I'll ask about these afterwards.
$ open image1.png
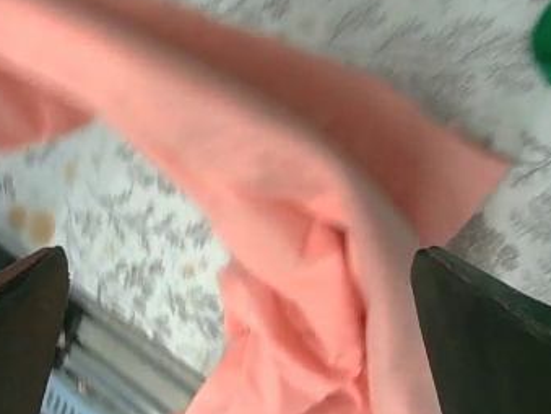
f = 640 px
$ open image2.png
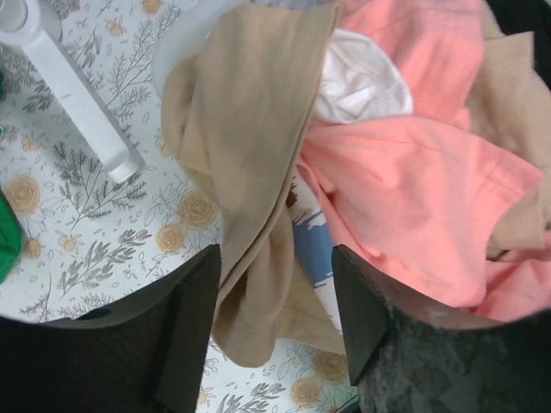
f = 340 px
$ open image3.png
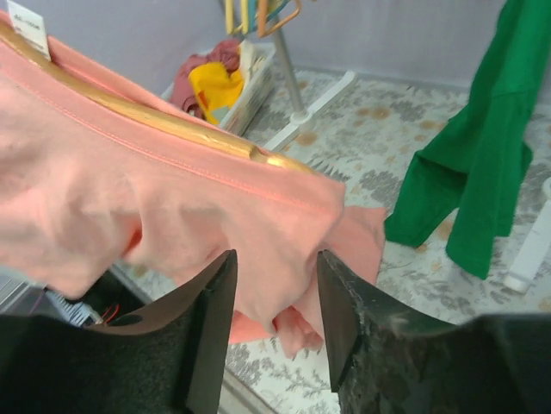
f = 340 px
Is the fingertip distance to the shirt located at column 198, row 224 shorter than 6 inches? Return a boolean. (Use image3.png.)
true
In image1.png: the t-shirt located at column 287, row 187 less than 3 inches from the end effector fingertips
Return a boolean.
false
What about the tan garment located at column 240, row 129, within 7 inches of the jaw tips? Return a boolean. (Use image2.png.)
true
